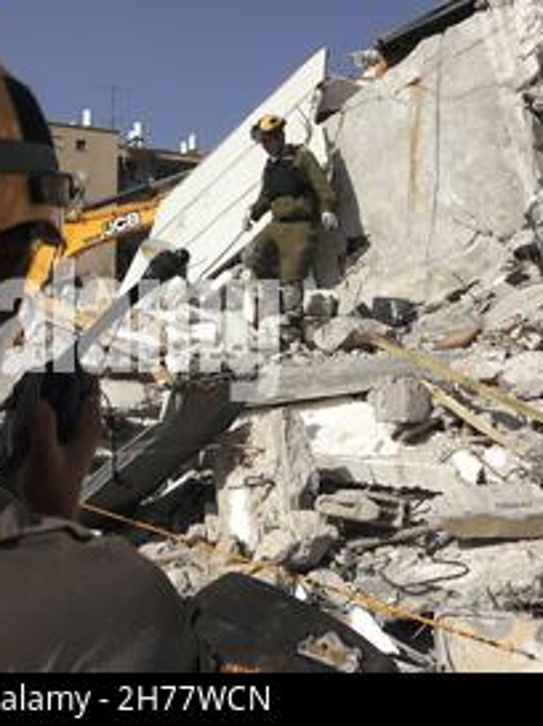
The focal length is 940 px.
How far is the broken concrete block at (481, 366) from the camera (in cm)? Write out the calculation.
Endpoints: (450, 364), (504, 366)
Actual size ≈ 35.5 cm
Size in the image = √((504 − 450)² + (366 − 364)²) = 54 px
Distance from the camera = focal length × actual size ÷ size in the image = 940 × 35.5 ÷ 54 = 618.0 cm
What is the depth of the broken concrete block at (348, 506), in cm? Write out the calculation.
Endpoints: (315, 501), (382, 510)
Actual size ≈ 36.5 cm
Size in the image = √((382 − 315)² + (510 − 501)²) = 68 px
Distance from the camera = focal length × actual size ÷ size in the image = 940 × 36.5 ÷ 68 = 504.6 cm
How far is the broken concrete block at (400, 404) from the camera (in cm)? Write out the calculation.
Endpoints: (368, 401), (431, 401)
Actual size ≈ 38.4 cm
Size in the image = 431 − 368 = 63 px
Distance from the camera = focal length × actual size ÷ size in the image = 940 × 38.4 ÷ 63 = 573.0 cm
